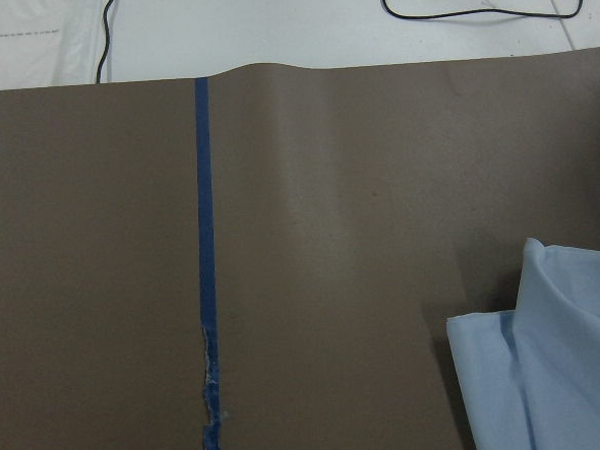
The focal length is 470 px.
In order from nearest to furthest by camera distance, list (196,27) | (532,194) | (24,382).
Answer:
(24,382)
(532,194)
(196,27)

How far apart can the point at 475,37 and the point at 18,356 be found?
545 millimetres

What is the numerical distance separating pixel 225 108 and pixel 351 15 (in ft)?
0.89

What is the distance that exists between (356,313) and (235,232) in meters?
0.10

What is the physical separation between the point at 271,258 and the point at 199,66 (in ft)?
0.96

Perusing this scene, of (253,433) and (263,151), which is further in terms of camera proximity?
(263,151)

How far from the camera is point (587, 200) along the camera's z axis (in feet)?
1.13

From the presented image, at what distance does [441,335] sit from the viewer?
30.7 cm

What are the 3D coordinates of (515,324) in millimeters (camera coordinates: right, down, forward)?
(132, 61, 289)

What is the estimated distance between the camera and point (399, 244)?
329 mm

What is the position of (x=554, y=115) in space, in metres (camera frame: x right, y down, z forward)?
(0.203, -0.088, 0.374)

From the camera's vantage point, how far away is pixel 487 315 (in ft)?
0.97

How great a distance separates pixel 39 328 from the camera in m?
0.30

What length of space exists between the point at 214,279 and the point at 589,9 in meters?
0.57

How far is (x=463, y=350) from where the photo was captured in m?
0.28

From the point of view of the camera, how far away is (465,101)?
378mm

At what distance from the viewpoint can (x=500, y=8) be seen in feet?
1.85

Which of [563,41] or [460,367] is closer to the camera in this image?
[460,367]

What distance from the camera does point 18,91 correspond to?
14.66 inches

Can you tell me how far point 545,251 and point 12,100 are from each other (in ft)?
1.35

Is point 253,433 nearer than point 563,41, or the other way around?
point 253,433

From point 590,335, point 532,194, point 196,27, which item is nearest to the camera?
point 590,335

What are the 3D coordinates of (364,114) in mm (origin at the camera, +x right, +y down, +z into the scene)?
(51, -87, 370)
